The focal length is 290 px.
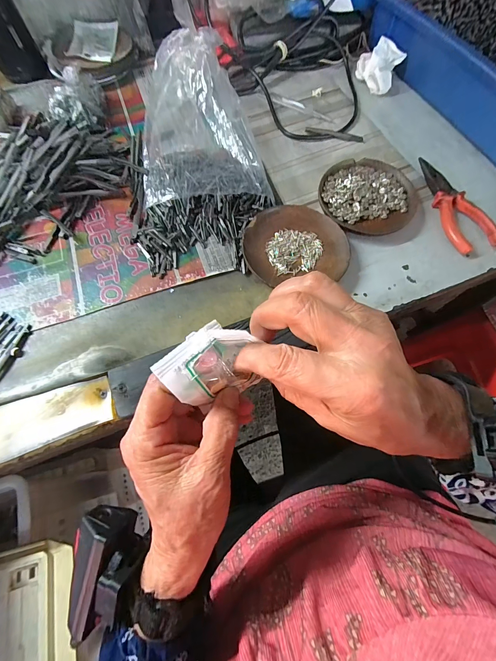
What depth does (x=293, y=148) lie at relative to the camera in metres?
0.403

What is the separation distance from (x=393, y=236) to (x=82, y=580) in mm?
417

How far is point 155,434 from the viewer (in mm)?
169

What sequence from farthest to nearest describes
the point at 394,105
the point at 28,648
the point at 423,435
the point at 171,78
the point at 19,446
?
the point at 394,105
the point at 171,78
the point at 28,648
the point at 19,446
the point at 423,435

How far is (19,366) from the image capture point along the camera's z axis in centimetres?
28.2

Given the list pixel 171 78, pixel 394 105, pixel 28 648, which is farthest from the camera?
pixel 394 105

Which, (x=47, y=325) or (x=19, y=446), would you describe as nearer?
(x=19, y=446)

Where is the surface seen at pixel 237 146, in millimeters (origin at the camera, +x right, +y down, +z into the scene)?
(-13, -224, 358)

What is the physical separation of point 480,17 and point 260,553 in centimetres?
74.6

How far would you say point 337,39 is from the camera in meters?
0.454

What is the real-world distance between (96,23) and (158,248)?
1.422ft

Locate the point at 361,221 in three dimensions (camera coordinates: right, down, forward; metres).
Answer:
(0.134, -0.129, 0.346)

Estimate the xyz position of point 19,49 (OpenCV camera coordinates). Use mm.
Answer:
(-322, -395, 412)

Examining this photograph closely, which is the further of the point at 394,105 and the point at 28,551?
the point at 394,105

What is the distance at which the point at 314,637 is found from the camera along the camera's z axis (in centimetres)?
18.4

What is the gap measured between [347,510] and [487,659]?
0.145m

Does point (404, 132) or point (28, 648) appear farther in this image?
point (404, 132)

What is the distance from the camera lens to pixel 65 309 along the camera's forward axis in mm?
307

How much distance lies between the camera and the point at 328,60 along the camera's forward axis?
1.516 ft

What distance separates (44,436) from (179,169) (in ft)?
1.031

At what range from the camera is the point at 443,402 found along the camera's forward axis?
0.176 m

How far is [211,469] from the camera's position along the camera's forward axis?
0.168m

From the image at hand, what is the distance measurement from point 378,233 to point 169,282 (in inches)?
9.80
